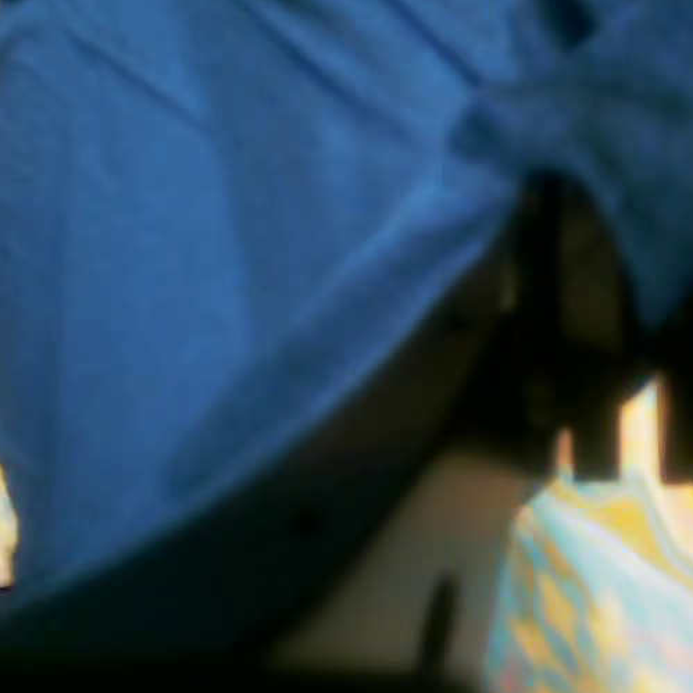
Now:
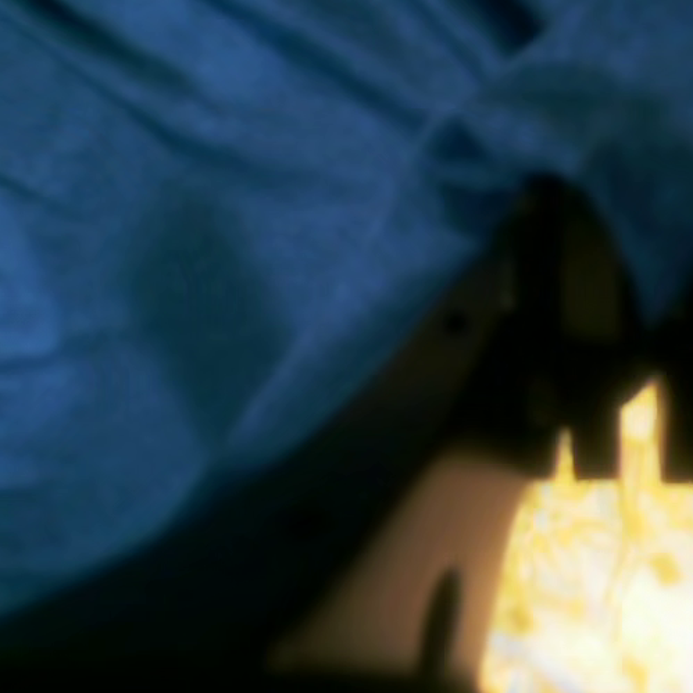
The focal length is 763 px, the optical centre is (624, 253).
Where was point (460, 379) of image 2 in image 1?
on the gripper
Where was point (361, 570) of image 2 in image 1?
on the gripper
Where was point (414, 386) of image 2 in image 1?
on the gripper
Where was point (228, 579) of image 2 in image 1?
on the gripper
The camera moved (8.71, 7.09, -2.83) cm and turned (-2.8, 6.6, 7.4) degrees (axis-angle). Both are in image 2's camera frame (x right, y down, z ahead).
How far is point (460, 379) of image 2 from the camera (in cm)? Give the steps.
Match in image 1: it moves with the camera, so can't triangulate
Estimated depth ≈ 7.5 cm
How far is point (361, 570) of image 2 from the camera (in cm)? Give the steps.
Match in image 1: it moves with the camera, so can't triangulate
Estimated depth ≈ 5.4 cm
